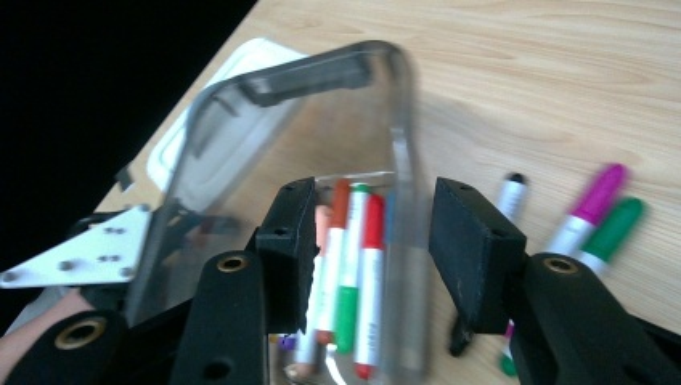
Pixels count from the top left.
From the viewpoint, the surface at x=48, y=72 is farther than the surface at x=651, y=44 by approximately 0.333 meters.
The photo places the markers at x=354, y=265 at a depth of 0.270 meters.
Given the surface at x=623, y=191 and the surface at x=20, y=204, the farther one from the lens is the surface at x=20, y=204.
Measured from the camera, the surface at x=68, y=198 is 0.738 meters away.
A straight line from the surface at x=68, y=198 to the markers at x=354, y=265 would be 0.755 meters long.
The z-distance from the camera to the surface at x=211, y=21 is 0.672 meters.
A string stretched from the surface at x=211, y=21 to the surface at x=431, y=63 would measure 0.513 meters.
